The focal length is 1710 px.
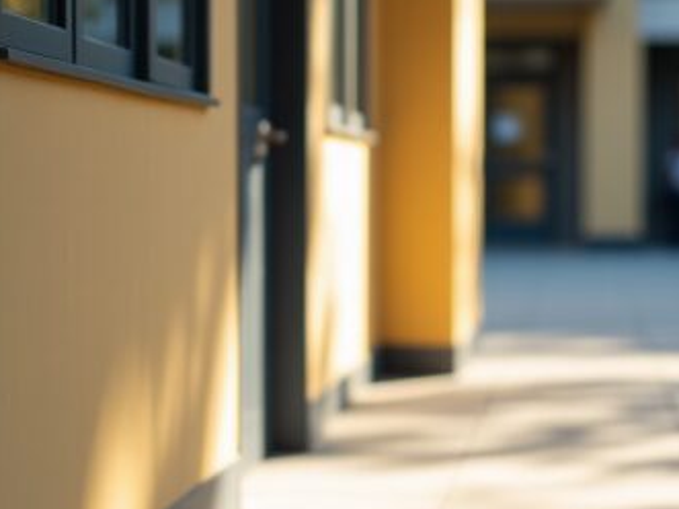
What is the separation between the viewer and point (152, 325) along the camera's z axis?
4.34 meters

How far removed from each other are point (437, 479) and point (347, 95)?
274cm

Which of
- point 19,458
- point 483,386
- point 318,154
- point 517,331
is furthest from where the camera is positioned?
point 517,331

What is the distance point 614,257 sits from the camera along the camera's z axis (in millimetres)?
22144

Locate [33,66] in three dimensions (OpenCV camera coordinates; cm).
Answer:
(-58, -36, 327)

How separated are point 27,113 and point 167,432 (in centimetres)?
137

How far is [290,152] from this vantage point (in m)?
6.86

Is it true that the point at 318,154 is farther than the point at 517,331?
No

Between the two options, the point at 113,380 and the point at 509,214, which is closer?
the point at 113,380

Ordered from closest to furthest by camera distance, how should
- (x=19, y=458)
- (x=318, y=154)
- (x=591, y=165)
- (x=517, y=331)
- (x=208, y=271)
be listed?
(x=19, y=458) < (x=208, y=271) < (x=318, y=154) < (x=517, y=331) < (x=591, y=165)

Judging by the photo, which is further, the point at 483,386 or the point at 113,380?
the point at 483,386

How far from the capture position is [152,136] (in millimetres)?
4309

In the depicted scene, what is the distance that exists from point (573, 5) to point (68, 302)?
2040 centimetres

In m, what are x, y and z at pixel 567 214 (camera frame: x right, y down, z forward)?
(3.34, -0.59, 25.06)

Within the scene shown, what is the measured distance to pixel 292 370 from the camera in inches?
261

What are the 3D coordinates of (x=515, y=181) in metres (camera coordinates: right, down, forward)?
(2.59, -1.07, 25.06)

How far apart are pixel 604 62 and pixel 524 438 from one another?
1708cm

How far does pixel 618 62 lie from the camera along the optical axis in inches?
918

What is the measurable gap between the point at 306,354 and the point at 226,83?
1.74 metres

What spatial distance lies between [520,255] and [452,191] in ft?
44.7

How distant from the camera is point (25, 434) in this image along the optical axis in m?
3.34

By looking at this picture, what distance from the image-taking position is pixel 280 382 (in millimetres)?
6617

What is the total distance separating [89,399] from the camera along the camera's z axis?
378cm
